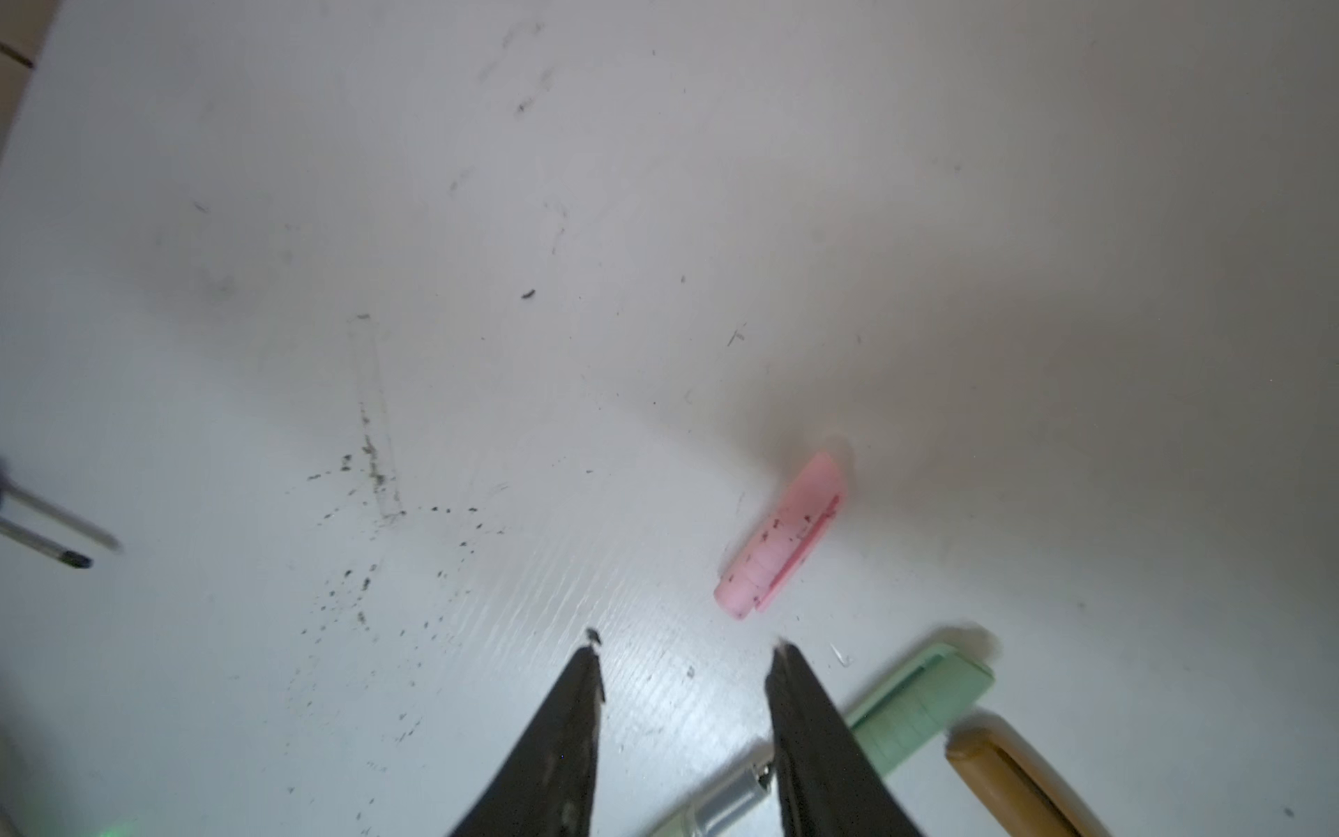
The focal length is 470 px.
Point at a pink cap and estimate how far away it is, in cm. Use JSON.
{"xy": [774, 553], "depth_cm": 15.3}
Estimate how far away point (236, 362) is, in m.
0.225
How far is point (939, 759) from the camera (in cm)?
14.7
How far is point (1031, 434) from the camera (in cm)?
14.5
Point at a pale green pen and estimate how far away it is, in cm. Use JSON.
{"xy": [936, 687], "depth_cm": 14.2}
